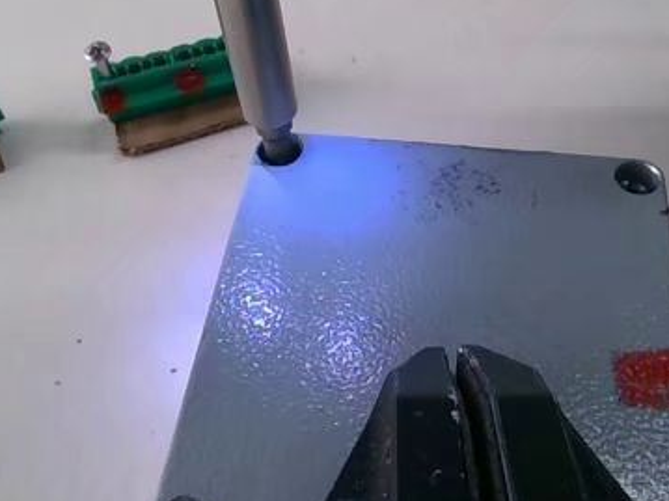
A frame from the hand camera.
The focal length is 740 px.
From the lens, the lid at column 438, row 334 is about 107 mm away.
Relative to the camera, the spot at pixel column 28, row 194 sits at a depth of 204 mm.
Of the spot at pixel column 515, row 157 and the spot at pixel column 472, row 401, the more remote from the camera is the spot at pixel column 515, row 157.
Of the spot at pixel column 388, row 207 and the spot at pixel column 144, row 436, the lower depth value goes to the spot at pixel column 388, row 207.
